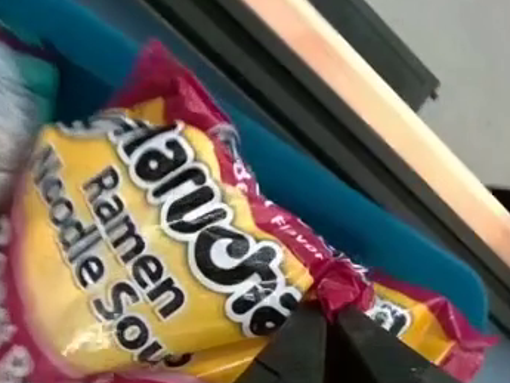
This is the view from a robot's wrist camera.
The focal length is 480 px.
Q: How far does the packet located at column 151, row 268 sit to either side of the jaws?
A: Maybe 1.6 inches left.
